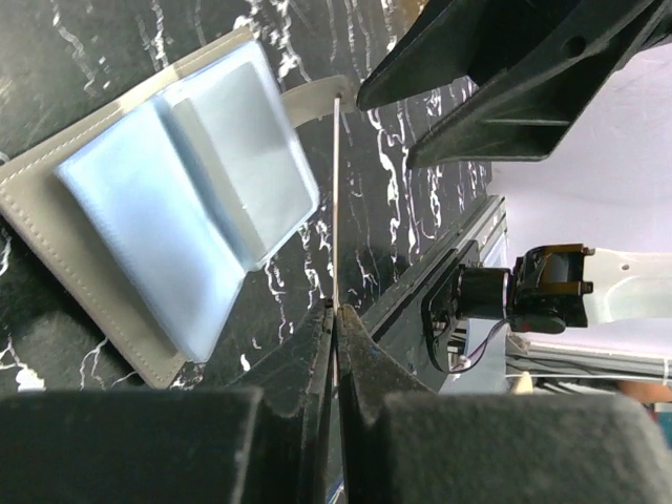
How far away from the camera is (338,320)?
121mm

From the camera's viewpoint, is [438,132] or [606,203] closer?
[438,132]

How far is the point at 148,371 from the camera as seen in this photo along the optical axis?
0.598 ft

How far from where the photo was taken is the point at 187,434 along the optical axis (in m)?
0.031

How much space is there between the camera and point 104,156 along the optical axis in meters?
0.153

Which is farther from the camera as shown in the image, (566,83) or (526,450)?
(566,83)

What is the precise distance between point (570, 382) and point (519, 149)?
724mm

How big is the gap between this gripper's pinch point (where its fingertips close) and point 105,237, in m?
0.079

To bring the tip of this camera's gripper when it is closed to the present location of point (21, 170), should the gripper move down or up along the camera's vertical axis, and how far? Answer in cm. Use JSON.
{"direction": "up", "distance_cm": 4.5}

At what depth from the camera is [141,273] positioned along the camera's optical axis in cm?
16.1

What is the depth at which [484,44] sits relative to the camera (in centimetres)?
24.0

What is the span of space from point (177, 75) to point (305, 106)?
81 mm

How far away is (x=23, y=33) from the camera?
0.155 metres

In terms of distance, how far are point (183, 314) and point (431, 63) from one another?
0.172 meters

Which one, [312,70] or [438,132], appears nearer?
[438,132]

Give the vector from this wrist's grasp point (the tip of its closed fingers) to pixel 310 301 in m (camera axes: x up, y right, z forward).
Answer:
(-0.014, -0.016, 0.150)

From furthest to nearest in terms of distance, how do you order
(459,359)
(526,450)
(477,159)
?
(459,359), (477,159), (526,450)

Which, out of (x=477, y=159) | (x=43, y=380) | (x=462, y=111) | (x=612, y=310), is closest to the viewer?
(x=43, y=380)

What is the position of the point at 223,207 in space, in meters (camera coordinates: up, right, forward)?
(0.021, -0.053, 0.216)

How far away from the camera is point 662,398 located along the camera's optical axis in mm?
737

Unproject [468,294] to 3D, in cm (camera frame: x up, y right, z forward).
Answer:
(-4.9, 15.4, 52.5)

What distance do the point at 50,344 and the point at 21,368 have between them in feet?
0.037

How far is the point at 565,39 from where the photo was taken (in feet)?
0.595

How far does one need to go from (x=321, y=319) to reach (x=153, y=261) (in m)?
0.078

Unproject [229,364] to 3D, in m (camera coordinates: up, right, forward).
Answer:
(-0.059, -0.056, 0.238)

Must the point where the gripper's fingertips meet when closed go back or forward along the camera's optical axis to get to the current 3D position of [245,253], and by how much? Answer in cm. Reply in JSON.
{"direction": "forward", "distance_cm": 8.1}

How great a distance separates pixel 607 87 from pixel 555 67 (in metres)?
0.552
